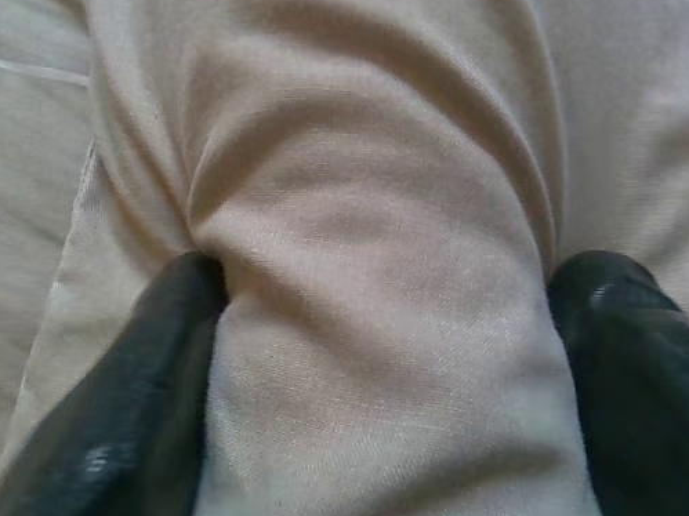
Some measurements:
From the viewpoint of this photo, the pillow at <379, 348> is 6.2 cm away.
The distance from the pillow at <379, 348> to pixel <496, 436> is 1.6 cm.
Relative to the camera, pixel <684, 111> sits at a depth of 9.4 cm.
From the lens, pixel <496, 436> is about 6.0 cm away.
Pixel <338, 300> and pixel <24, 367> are 7.8 cm apart.
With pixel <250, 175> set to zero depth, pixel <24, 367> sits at 3.3 cm.
